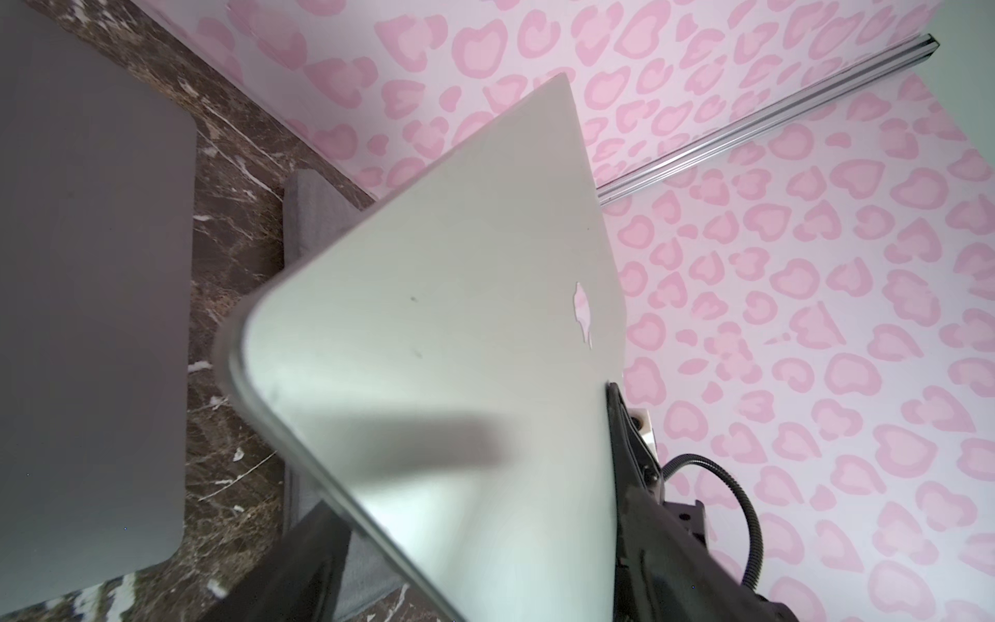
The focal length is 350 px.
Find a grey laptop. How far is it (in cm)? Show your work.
Location: (98, 143)
Edge pixels: (97, 53), (97, 583)
Apparent span = 583 − 53 = 530 px
Actual span ≈ 30.5 cm
Distance = focal length × actual span / apparent span = 350 × 30.5 / 530 = 20.1 cm
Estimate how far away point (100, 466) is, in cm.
17.4
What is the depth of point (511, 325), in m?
0.12
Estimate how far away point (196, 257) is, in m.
0.27
